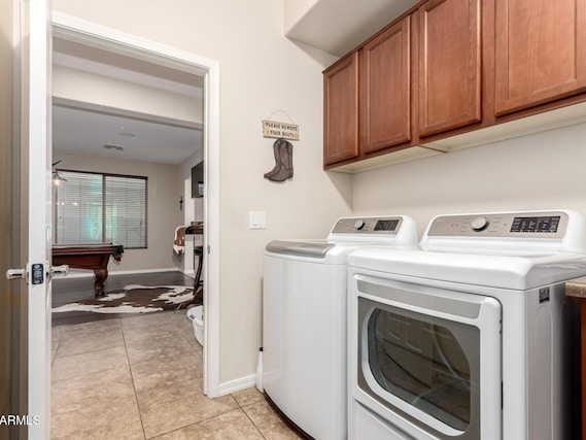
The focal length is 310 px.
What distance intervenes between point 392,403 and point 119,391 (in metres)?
1.77

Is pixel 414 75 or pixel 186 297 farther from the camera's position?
pixel 186 297

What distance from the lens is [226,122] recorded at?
2.01 metres

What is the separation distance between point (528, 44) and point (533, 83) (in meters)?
0.17

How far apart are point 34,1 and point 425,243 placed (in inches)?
72.2

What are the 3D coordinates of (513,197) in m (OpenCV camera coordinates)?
(1.17, -0.12, 1.62)

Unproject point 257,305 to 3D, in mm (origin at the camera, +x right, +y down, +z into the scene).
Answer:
(-239, 586, 2118)

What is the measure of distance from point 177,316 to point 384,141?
9.98 ft

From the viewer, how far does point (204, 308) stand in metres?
1.96

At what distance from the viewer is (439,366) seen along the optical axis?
1.04m

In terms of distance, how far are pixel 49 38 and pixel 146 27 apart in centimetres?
77

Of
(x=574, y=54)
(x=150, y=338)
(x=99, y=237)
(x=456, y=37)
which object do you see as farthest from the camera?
(x=99, y=237)

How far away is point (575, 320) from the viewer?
3.31 ft

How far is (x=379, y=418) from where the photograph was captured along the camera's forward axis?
119cm

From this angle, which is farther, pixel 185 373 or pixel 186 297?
pixel 186 297

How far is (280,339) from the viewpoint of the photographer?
5.52 feet

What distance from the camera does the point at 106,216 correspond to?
693 cm

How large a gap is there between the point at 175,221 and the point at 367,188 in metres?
6.08

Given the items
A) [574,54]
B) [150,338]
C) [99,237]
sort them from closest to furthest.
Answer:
1. [574,54]
2. [150,338]
3. [99,237]

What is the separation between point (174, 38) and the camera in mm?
1864

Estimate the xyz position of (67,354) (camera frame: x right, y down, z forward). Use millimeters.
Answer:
(-1866, 1117, 2578)

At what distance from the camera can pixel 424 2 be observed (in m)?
1.64

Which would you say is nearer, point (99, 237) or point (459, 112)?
point (459, 112)
